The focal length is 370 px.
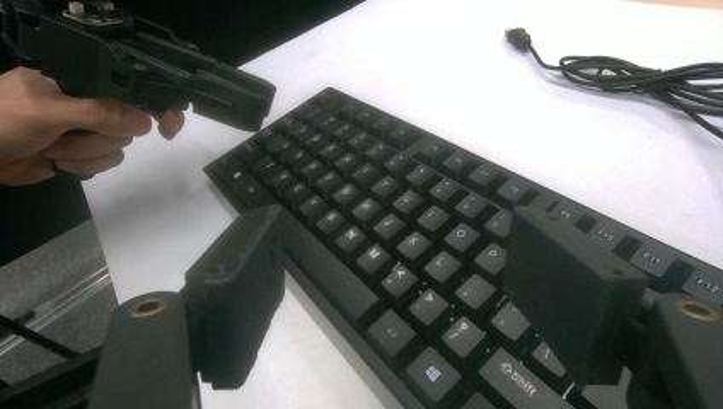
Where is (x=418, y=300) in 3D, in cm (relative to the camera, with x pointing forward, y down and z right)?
(16.5, 4.3, 2.6)

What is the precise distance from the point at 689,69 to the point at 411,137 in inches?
7.20

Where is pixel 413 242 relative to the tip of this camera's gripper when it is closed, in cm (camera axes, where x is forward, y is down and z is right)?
(7.4, 1.3, 1.8)

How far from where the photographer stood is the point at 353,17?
47.4cm

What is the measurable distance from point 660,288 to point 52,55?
0.299 meters

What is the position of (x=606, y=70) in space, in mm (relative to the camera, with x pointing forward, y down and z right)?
(277, -101, 185)

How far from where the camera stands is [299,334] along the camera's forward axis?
18.9 centimetres

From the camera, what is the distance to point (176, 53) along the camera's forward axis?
0.234 metres

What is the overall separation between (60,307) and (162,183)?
3.625ft

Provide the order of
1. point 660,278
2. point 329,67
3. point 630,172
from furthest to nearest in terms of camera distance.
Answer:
point 329,67 > point 630,172 > point 660,278

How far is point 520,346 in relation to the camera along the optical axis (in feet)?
0.472

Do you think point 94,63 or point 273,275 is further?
point 94,63

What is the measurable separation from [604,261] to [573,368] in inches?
0.89

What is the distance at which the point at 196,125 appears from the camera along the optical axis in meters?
0.363

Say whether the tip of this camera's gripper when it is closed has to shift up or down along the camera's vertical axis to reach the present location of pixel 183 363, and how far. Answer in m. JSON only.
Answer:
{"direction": "down", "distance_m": 0.016}

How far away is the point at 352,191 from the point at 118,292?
16.3 cm

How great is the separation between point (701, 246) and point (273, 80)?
371mm

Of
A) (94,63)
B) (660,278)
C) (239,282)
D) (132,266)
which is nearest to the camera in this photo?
(239,282)

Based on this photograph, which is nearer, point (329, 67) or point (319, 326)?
point (319, 326)

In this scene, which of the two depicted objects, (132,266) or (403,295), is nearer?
(403,295)

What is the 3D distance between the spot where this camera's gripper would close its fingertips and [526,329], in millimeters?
79

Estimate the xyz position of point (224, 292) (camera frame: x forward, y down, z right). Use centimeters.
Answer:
(6.6, 1.6, -2.4)

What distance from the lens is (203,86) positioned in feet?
0.690

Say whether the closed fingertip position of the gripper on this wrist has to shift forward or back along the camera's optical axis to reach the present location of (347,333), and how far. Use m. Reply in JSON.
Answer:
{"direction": "forward", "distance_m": 0.057}

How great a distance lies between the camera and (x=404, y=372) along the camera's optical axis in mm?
148

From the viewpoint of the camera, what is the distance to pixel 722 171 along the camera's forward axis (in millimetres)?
202

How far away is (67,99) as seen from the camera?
214 mm
